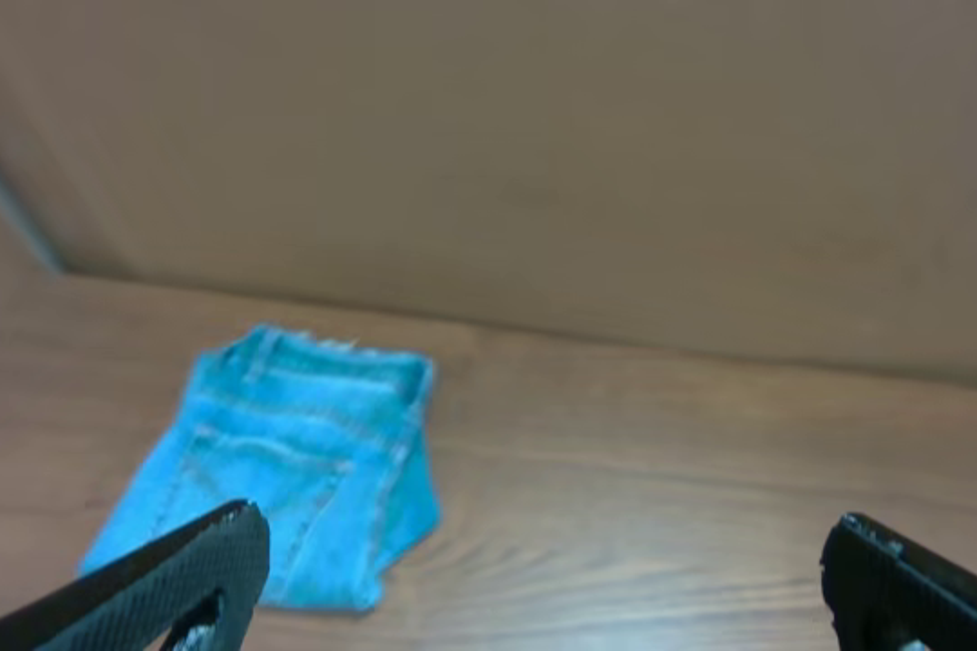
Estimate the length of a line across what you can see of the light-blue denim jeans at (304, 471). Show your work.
Physical size ≈ 23.2 cm
Edges: (158, 446), (434, 494)
Apparent size = √((434 − 158)² + (494 − 446)²) = 280 px
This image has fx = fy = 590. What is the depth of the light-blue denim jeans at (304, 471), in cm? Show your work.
Distance from the camera = focal length × physical size / apparent size = 590 × 23.2 / 280 = 48.9 cm
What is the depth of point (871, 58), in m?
0.404
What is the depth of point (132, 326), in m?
0.628
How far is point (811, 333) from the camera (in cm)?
65.8
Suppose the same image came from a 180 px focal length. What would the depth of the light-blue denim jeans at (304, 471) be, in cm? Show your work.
Distance from the camera = focal length × physical size / apparent size = 180 × 23.2 / 280 = 14.9 cm
